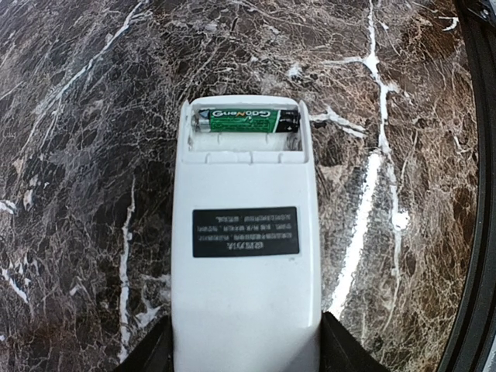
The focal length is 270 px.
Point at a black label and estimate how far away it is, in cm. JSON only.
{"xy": [259, 232], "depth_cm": 9.1}
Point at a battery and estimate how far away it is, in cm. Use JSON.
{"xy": [262, 120], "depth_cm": 11.0}
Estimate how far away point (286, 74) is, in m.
0.177
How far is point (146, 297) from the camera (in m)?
0.143
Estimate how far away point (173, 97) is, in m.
0.175
